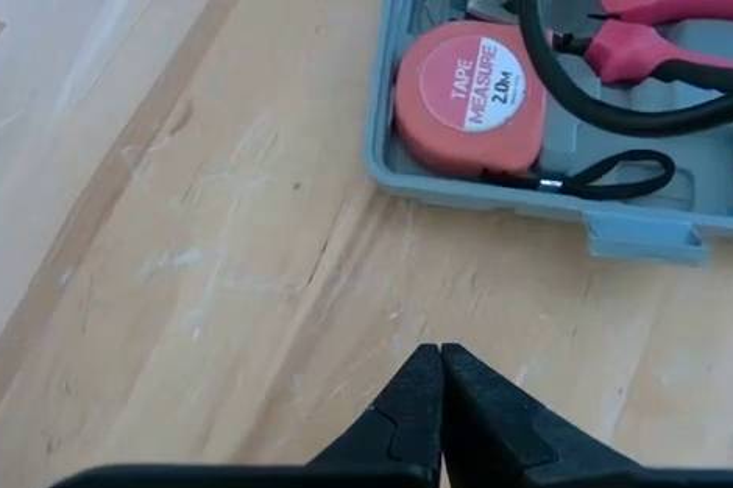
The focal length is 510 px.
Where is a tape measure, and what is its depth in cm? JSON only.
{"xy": [468, 91], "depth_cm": 20.0}
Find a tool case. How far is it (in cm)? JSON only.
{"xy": [660, 226], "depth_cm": 19.6}
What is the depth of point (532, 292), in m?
0.21
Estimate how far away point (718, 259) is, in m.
0.21
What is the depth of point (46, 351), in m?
0.20
